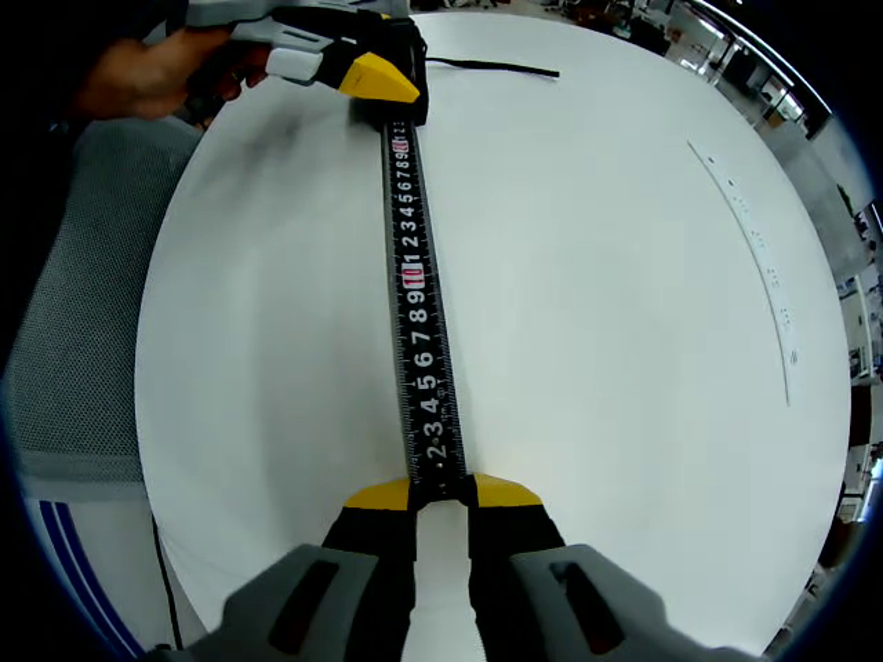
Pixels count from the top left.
the black tape measure width: 0.9 inches
depth reading for the black tape measure: 4.8 inches
